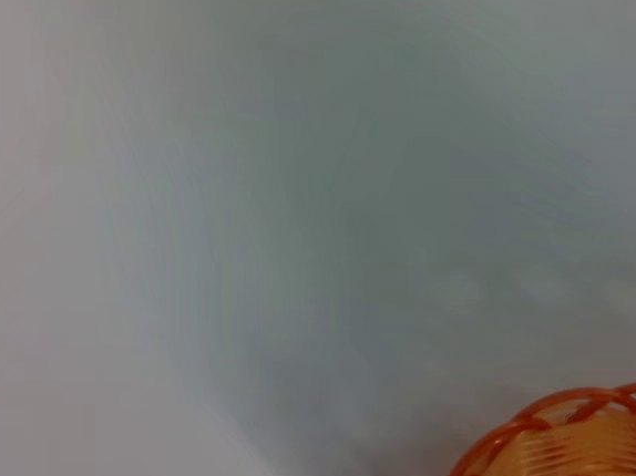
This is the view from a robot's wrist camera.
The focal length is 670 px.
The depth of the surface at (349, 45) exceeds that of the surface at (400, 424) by 5.1 cm.
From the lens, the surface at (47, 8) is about 27.2 cm away.
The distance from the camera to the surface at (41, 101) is 25.7 cm.
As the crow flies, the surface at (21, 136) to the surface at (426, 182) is 15.4 cm.
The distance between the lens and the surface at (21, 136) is 25.1 cm.
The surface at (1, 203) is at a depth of 24.2 cm.
